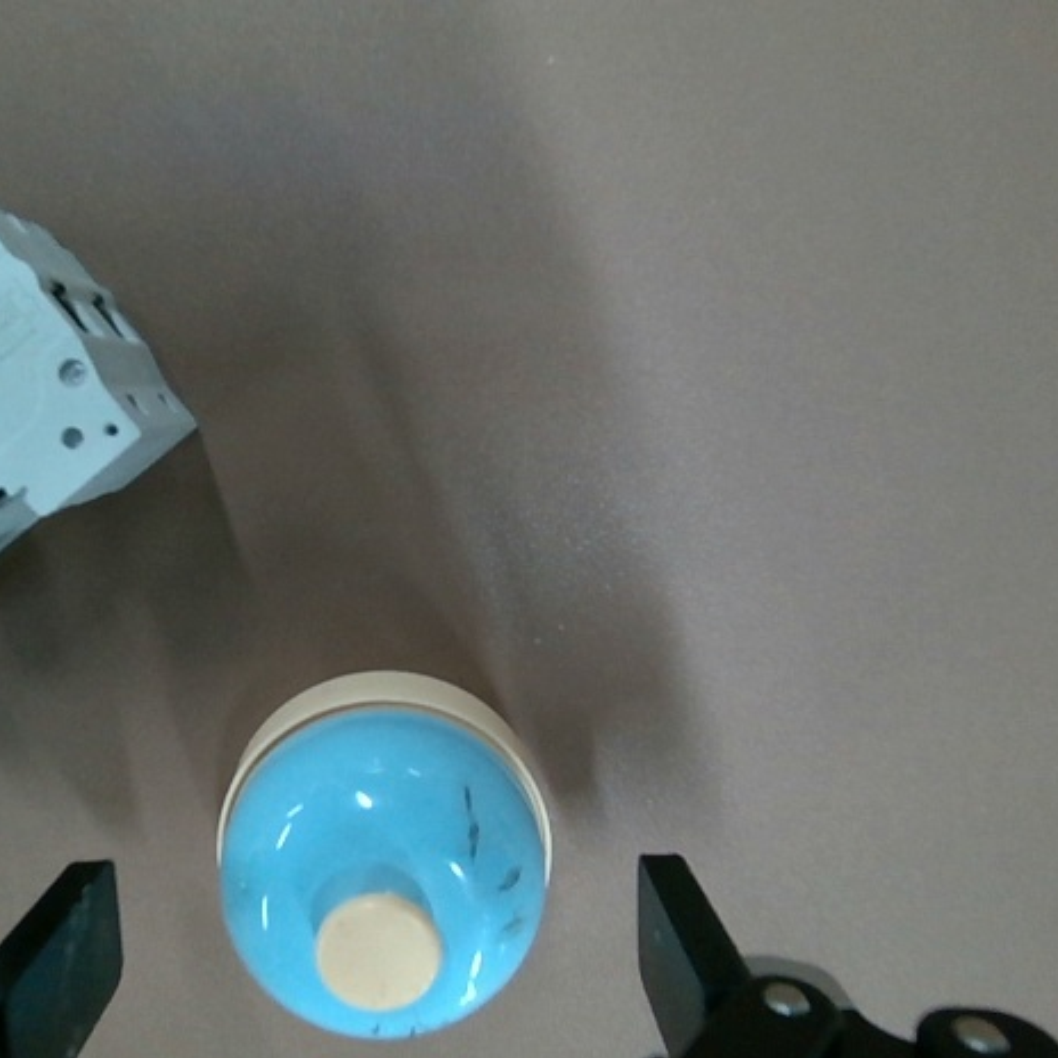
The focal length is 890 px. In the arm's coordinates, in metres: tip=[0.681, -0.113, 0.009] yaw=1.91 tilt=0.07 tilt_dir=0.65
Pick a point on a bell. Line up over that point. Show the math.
Bell: at (388, 881)
Spot straight below the gripper: (378, 871)
Gap right in the image ≈ 0.003 m
Gap up in the image ≈ 0.011 m
Image right, in the arm's axes = (cos(yaw), sin(yaw)) = (cos(1.91), sin(1.91)) = (-0.333, 0.943)
Image up, in the arm's axes = (-sin(yaw), cos(yaw)) = (-0.943, -0.333)
Move = gap right × image right + gap up × image up = 0.003 × (-0.333, 0.943) + 0.011 × (-0.943, -0.333) = (-0.011, -0.001) m
New position = tip + move = (0.681, -0.113) + (-0.011, -0.001) = (0.670, -0.114) m
Distance to move = √((-0.011)² + (-0.001)²) = 0.011 m
Lined up before the move (within 0.02 m)? 0.011 < 0.02, so yes
